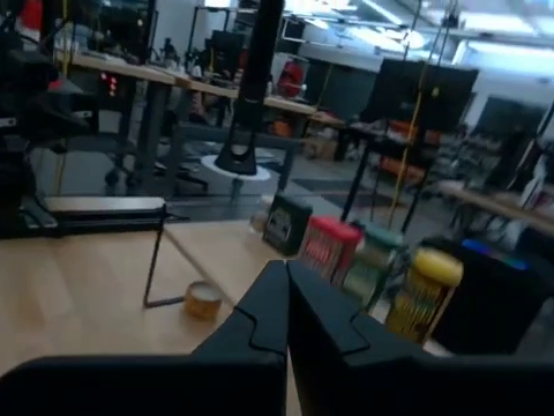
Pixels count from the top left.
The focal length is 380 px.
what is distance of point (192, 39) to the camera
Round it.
516 centimetres.
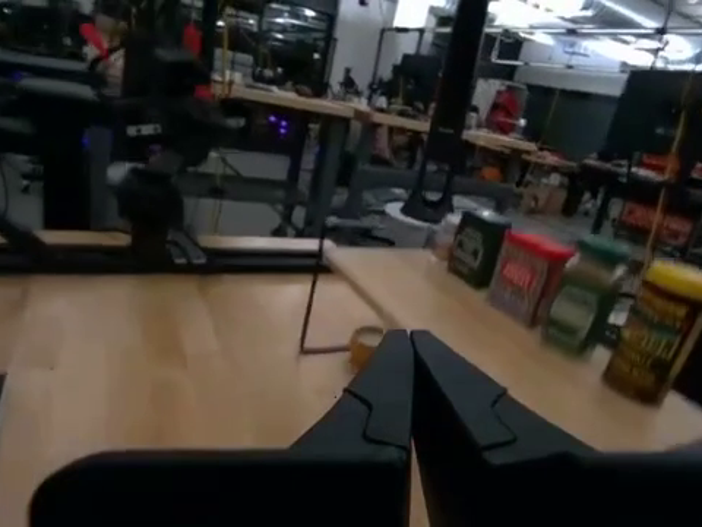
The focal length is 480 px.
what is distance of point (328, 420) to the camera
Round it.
6 centimetres.
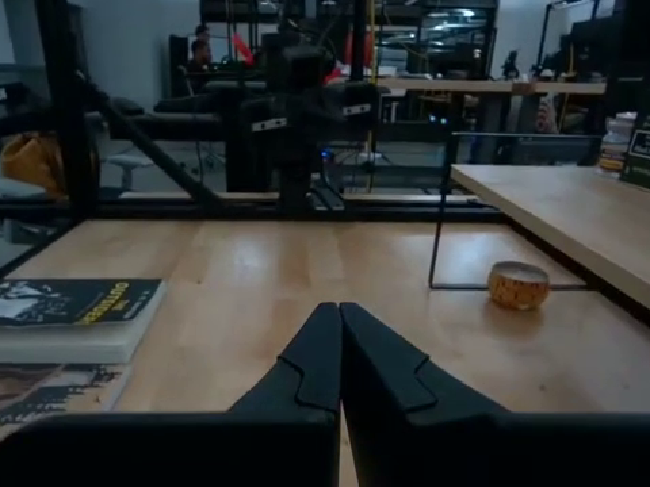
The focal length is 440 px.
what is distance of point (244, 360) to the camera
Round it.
38 centimetres.
